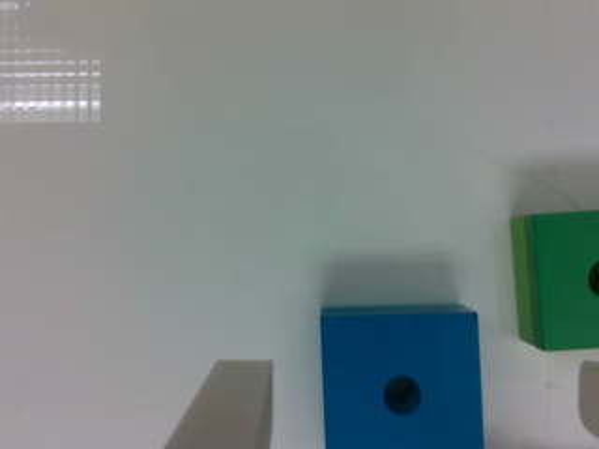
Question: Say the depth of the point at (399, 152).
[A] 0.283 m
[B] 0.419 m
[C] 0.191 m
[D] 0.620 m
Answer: A

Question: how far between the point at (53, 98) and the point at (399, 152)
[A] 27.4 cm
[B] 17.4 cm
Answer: B

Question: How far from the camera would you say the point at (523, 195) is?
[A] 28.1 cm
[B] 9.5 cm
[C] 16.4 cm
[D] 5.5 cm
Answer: A

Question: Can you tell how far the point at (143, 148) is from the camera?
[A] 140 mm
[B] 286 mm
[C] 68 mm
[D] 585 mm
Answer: B

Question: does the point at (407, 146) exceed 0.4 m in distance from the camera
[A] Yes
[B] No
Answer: B

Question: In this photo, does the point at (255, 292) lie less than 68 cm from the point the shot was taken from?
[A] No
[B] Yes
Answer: B

